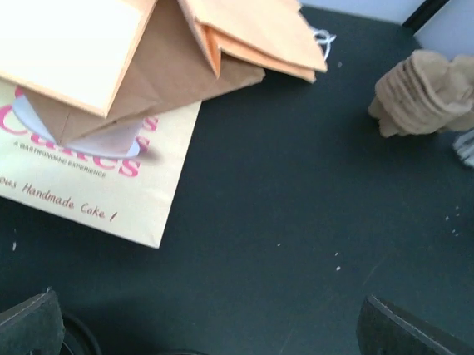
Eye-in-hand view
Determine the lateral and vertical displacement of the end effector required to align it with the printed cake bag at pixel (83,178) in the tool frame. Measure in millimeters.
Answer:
The alignment correction needed for the printed cake bag at pixel (83,178) in the gripper frame is 115 mm left and 35 mm down.
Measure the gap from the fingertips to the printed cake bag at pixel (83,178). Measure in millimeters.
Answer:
From the fingertips, the distance to the printed cake bag at pixel (83,178) comes to 229 mm.
